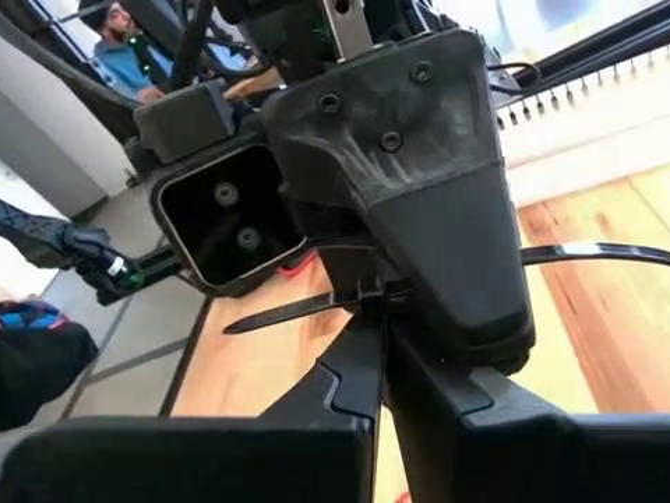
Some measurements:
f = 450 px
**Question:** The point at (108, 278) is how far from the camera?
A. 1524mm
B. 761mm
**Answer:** B. 761mm

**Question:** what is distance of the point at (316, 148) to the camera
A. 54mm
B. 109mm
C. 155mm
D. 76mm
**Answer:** B. 109mm

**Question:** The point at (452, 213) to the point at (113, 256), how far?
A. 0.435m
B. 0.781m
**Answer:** B. 0.781m

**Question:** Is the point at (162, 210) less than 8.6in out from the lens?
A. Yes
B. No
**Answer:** A. Yes

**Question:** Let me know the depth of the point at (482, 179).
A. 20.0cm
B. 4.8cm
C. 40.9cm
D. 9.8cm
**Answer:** D. 9.8cm

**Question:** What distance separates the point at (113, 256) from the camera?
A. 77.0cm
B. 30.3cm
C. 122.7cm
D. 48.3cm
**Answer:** A. 77.0cm

